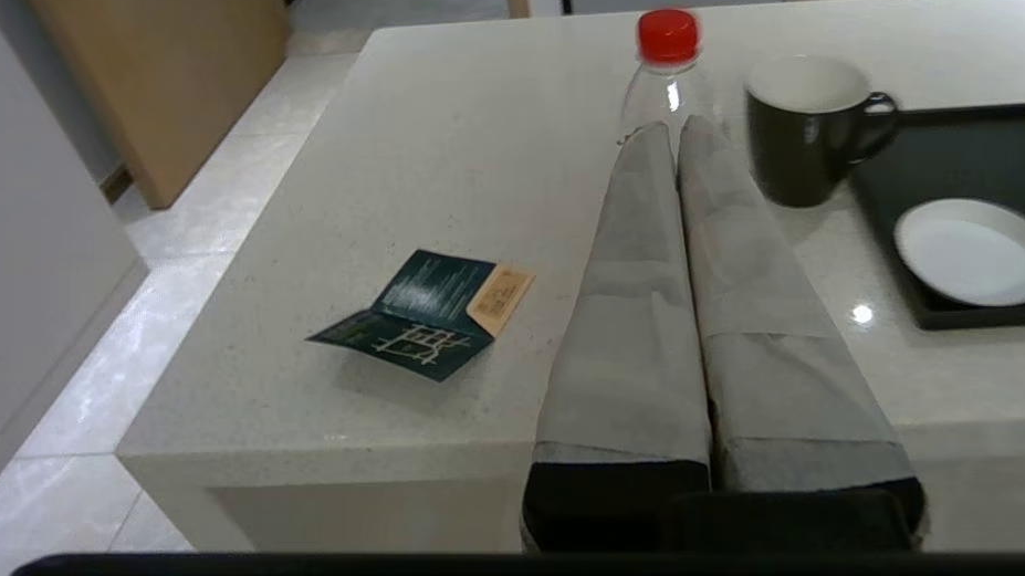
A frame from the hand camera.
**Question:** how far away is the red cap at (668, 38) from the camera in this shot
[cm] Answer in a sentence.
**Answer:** Relative to the camera, the red cap at (668, 38) sits at a depth of 36 cm.

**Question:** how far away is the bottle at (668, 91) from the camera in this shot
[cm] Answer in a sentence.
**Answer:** Relative to the camera, the bottle at (668, 91) sits at a depth of 38 cm.

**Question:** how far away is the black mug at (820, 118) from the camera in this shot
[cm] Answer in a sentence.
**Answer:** Relative to the camera, the black mug at (820, 118) sits at a depth of 50 cm.

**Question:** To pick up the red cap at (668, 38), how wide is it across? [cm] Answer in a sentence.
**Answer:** The estimated width of the red cap at (668, 38) is 3 cm.

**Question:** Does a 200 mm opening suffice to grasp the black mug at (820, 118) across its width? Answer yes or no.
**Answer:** Yes

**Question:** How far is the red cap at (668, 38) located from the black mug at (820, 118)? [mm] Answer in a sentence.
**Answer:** The distance separating the red cap at (668, 38) and the black mug at (820, 118) is roughly 185 mm.

